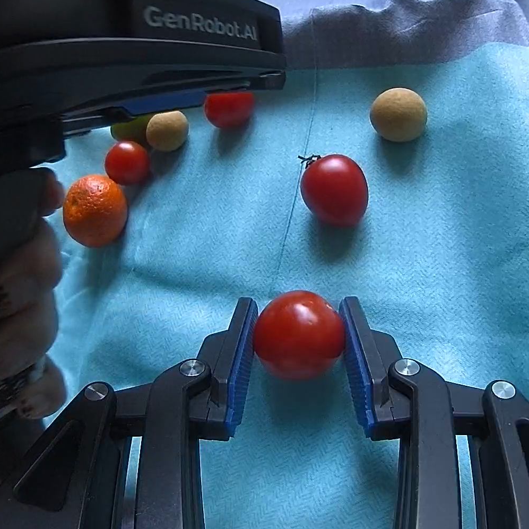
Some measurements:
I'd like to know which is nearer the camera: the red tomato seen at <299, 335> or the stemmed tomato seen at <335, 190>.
red tomato
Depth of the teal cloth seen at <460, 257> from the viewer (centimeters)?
12.0
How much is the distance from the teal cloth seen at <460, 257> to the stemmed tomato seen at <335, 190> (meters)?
0.057
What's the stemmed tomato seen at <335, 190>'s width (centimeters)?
2.8
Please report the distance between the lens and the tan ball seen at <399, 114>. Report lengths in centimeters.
13.5
